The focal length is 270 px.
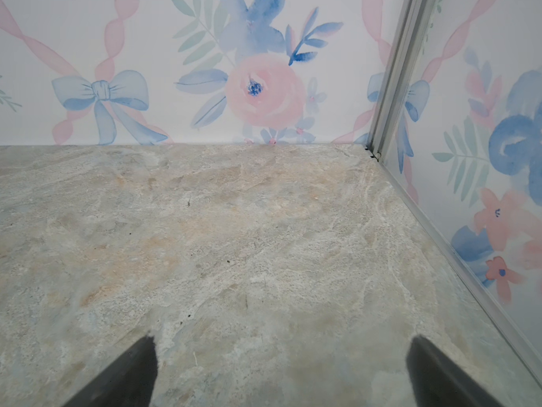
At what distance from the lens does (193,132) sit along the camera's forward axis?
49.1cm

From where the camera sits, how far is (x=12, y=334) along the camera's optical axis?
23.5 centimetres

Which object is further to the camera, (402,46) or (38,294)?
(402,46)

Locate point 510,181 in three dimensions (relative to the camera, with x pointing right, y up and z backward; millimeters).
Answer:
(272, 24, -285)

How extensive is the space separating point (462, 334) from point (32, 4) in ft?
2.06

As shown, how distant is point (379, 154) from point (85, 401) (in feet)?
1.80

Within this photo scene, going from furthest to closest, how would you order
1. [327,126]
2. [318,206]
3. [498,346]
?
[327,126]
[318,206]
[498,346]

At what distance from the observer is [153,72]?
43.2cm

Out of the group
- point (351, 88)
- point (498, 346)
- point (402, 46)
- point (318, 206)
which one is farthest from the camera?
point (351, 88)

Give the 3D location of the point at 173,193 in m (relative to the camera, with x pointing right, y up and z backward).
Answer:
(-0.135, 0.013, -0.380)

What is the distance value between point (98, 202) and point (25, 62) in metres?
0.24

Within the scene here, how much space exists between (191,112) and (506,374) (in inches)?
20.03

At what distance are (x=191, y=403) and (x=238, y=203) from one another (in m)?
0.22

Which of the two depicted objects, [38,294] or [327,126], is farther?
[327,126]

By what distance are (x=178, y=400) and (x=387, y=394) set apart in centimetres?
15.7

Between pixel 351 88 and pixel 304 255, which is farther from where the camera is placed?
pixel 351 88

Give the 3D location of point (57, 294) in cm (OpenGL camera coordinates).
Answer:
(-19.9, -8.0, -26.2)

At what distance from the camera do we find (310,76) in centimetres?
45.9

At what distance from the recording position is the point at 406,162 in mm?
469

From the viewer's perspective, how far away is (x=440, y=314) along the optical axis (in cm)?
24.9

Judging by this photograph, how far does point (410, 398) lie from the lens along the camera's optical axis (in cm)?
19.9

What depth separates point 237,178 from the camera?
0.41m

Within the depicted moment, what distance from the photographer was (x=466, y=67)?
33.1 centimetres
